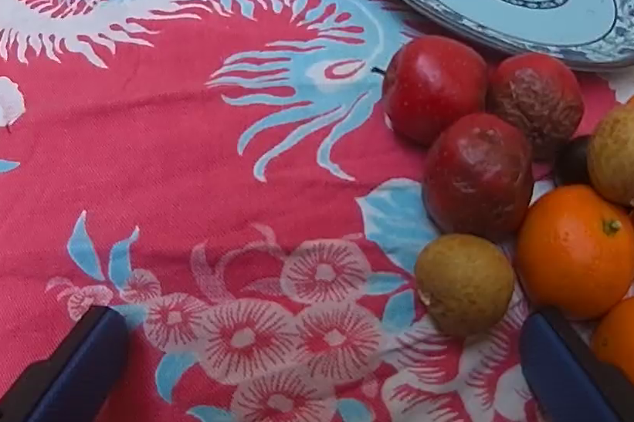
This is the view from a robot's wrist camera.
### As a diptych made by cutting this image in two, which panel shows the part of the red flowered cloth at (150, 126), left or right?
left

### Is the red flowered cloth at (150, 126)'s pixel x-coordinate greater than half the image width?
no

### Which way should the red apple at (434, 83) slide to get farther from the centre of the photo, left or right?
right

